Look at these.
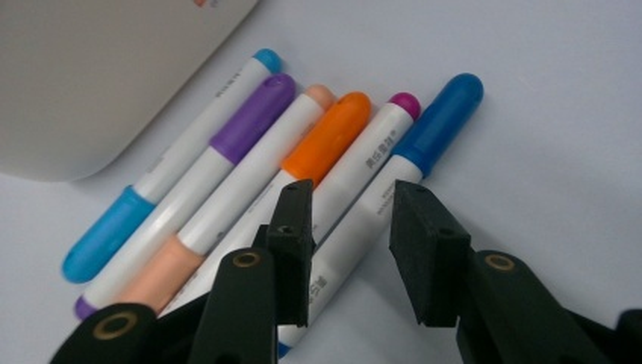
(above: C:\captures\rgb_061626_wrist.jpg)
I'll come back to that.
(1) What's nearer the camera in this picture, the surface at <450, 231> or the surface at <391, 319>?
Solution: the surface at <450, 231>
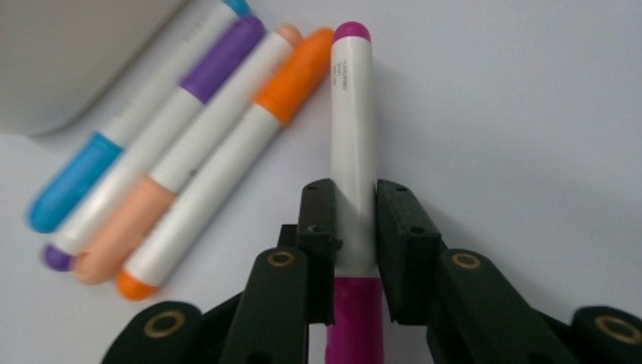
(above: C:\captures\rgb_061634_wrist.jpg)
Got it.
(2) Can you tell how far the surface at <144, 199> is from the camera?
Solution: about 129 millimetres
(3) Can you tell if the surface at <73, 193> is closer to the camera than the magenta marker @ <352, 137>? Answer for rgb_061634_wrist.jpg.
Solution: nope
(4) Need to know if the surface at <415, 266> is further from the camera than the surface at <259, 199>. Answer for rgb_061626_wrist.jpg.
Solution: nope
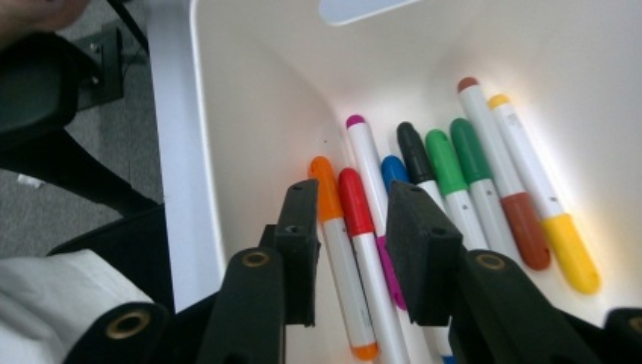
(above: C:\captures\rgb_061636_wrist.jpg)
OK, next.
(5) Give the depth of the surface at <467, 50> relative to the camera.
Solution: about 216 millimetres
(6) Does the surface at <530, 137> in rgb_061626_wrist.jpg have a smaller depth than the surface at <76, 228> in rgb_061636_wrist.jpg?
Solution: yep
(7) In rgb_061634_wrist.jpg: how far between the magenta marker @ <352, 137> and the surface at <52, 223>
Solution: about 128 millimetres
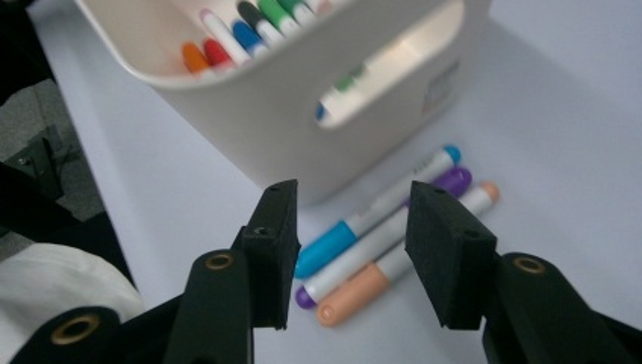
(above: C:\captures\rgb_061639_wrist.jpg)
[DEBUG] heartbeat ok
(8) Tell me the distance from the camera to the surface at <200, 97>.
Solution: about 102 millimetres
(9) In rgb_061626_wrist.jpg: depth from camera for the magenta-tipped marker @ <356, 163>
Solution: about 132 millimetres
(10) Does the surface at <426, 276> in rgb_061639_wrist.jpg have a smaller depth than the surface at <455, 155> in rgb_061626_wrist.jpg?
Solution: yep
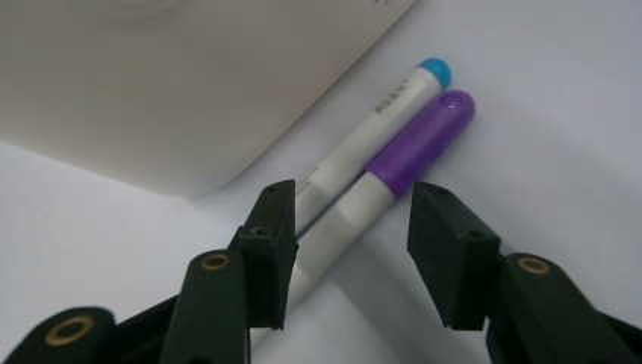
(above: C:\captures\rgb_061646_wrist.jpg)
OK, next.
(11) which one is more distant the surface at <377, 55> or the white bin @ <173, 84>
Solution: the surface at <377, 55>
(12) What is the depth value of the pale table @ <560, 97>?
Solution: about 127 millimetres
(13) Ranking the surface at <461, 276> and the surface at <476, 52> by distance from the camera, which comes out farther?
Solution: the surface at <476, 52>
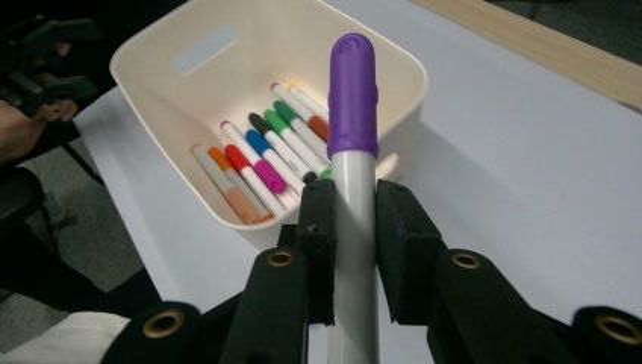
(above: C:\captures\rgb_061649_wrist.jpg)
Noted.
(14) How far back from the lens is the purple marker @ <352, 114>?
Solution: about 107 millimetres
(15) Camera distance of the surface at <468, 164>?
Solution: about 350 millimetres
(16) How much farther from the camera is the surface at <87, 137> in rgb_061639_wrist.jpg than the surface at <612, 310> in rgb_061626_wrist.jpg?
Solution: 190 millimetres
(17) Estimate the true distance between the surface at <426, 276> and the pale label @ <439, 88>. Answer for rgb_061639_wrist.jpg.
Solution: about 139 millimetres
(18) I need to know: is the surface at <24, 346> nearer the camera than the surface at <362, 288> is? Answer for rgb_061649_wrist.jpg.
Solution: nope
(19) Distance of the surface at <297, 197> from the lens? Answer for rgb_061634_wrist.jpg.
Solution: about 136 millimetres
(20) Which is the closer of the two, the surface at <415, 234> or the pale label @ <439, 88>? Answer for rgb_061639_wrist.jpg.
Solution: the surface at <415, 234>
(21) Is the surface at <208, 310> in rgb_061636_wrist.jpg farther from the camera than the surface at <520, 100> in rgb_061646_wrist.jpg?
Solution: nope
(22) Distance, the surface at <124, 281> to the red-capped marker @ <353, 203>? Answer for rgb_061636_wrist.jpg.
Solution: about 269 millimetres
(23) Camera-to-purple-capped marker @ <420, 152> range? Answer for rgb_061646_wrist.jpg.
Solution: about 119 millimetres
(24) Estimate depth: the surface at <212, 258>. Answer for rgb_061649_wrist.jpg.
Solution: about 351 millimetres
